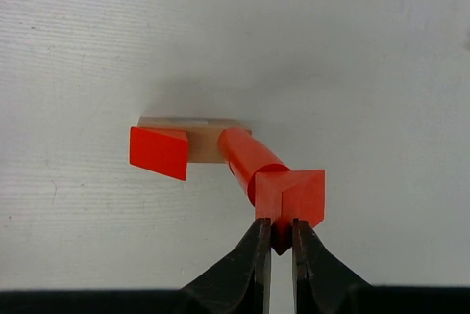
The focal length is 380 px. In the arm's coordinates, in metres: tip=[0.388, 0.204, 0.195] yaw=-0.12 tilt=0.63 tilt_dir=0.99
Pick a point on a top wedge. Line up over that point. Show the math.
Top wedge: at (289, 197)
Spot straight below the gripper: (277, 222)
Error right in the picture ~ 0.007 m
Error up in the picture ~ 0.008 m
Picture right, in the arm's axes = (cos(yaw), sin(yaw)) = (cos(-0.12), sin(-0.12)) = (0.993, -0.120)
Picture up, in the arm's axes = (-sin(yaw), cos(yaw)) = (0.120, 0.993)
Move = error right * picture right + error up * picture up = 0.007 * (0.993, -0.120) + 0.008 * (0.120, 0.993) = (0.008, 0.007) m
Target = tip + move = (0.388, 0.204) + (0.008, 0.007) = (0.396, 0.211) m
Distance to move = sqrt(0.008**2 + 0.007**2) = 0.011 m
Lined up already (within 0.02 m)? 0.011 < 0.02, so yes
